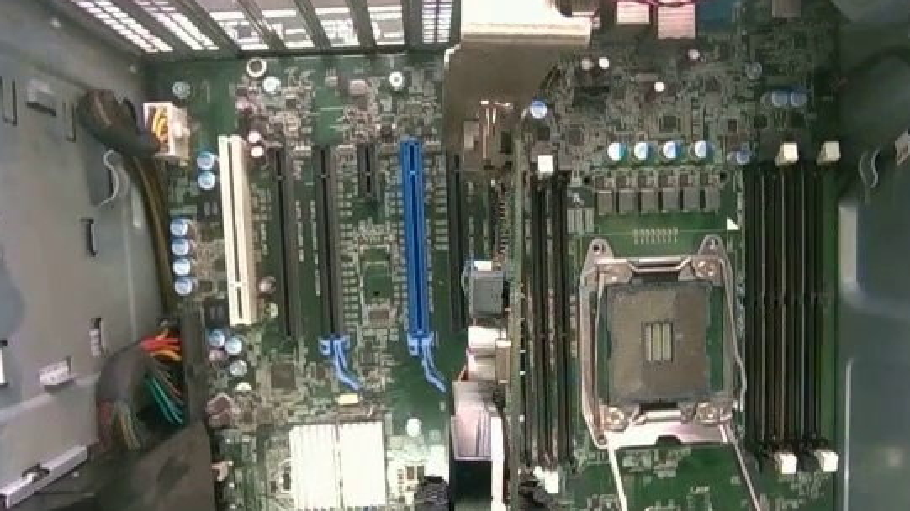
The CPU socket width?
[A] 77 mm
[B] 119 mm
A
